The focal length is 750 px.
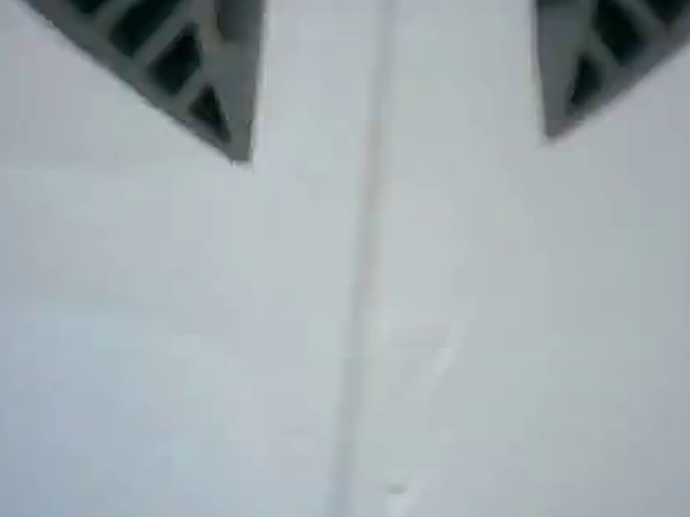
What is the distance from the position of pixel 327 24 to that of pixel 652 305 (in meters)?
0.110

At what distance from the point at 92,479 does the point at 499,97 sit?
0.149 m

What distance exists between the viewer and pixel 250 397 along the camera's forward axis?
0.666 feet

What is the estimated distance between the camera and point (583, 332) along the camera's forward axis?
0.670 feet

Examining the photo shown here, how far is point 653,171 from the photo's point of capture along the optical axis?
19.8 cm

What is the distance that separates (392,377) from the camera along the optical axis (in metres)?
0.204

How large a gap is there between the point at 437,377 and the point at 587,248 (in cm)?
5.0

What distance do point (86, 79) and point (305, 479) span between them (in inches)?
4.76

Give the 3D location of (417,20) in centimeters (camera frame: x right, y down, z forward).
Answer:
(1.7, -5.8, 18.8)

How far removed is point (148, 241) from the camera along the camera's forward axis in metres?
0.194

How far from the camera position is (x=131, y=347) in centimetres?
19.9

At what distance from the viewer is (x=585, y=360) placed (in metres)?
0.206

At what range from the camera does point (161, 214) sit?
7.59 inches

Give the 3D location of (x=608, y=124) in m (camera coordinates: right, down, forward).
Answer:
(0.065, -0.033, 0.195)

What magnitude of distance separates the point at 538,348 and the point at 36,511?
0.146m

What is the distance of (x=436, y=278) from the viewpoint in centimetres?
20.0

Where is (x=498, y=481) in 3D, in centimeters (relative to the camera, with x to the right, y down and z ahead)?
(4.2, 6.1, 21.1)

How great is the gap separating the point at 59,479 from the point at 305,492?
0.069 metres
